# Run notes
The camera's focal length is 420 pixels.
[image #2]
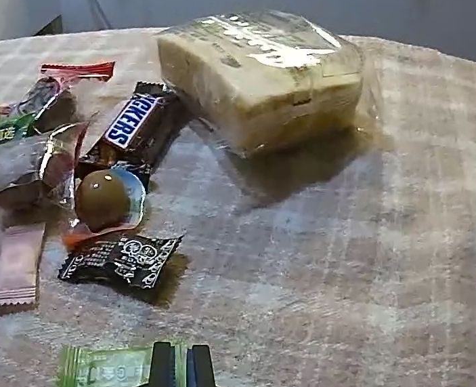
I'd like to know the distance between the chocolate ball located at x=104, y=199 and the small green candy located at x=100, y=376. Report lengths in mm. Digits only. 81
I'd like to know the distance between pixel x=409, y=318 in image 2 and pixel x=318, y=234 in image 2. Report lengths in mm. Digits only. 53
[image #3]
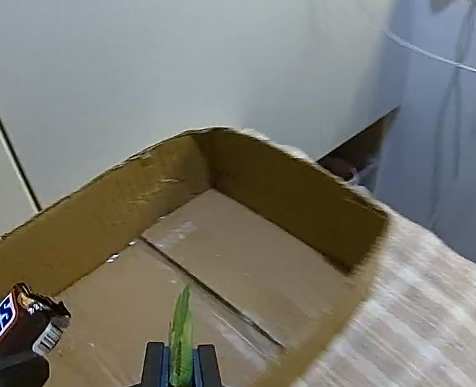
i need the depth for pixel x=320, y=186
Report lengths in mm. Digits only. 269
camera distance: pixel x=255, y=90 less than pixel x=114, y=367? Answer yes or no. No.
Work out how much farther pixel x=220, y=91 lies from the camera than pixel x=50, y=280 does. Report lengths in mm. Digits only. 148
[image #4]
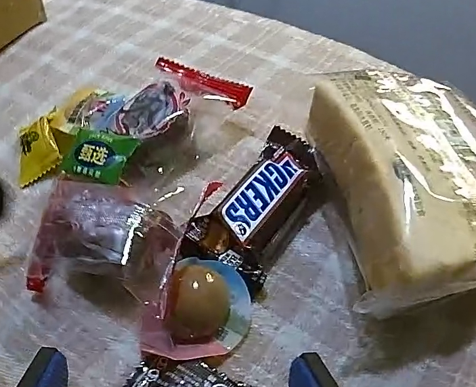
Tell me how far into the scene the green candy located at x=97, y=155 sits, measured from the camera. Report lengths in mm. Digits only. 179
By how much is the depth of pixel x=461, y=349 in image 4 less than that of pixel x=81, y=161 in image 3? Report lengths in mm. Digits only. 184
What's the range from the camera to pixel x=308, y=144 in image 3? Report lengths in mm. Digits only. 569
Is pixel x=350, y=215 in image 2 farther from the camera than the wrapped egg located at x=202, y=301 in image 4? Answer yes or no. Yes.
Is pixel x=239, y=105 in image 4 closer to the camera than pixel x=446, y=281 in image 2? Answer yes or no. No.
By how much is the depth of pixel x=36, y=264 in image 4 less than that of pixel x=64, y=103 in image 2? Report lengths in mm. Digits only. 78
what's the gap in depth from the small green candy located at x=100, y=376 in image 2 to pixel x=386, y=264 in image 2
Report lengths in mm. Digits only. 35
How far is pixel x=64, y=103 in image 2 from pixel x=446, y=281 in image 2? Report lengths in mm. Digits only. 222
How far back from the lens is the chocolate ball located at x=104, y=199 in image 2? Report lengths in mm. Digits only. 180
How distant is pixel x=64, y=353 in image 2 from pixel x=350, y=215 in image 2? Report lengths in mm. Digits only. 134
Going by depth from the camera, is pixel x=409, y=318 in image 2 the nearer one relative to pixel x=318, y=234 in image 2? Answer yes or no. Yes.
